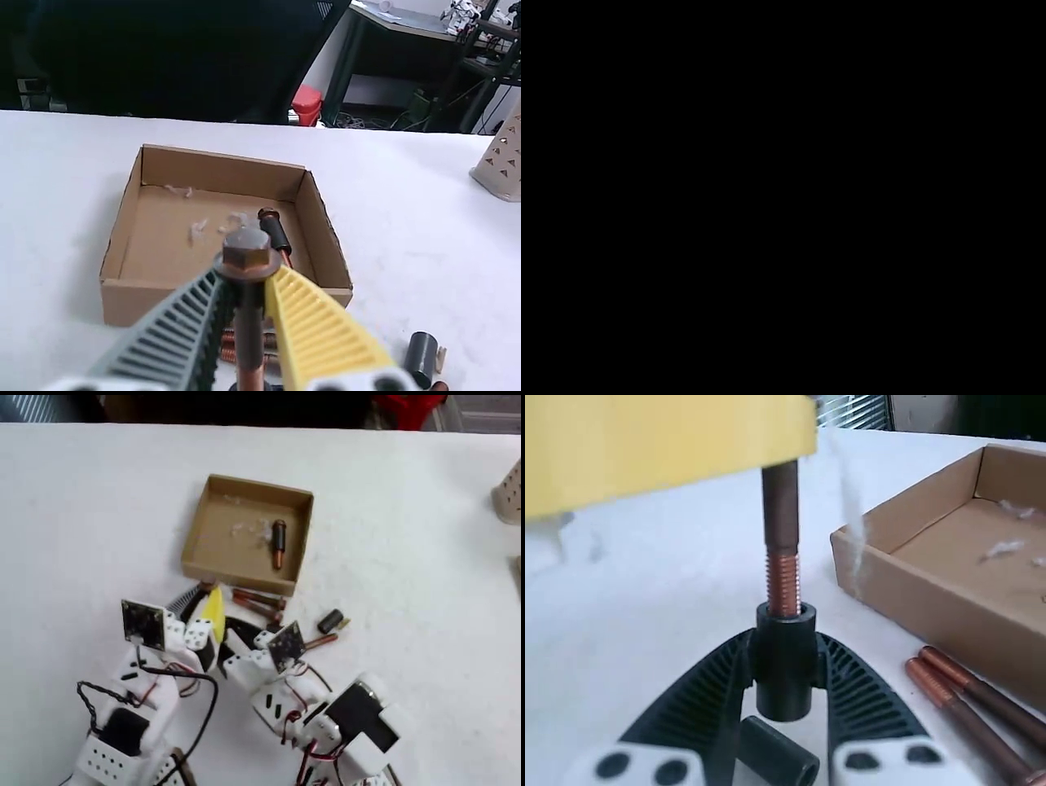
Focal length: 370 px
Now find how far point (x=194, y=32) is from the copper bolt near (x=246, y=252).
a. 0.489m
b. 0.282m
c. 0.162m
d. 0.849m
a
farther from camera: point (x=412, y=110) than the copper bolt near (x=246, y=252)?
a. No
b. Yes
b
Where along the depth axis is point (x=194, y=32), counting from the camera?
a. 0.523m
b. 1.024m
a
Please identify which of point (x=284, y=42) and point (x=387, y=95) is nearest the camera.
a. point (x=284, y=42)
b. point (x=387, y=95)
a
How far away from the viewer does point (x=141, y=25) sit?
a. 0.499m
b. 1.208m
c. 1.879m
d. 0.777m
a
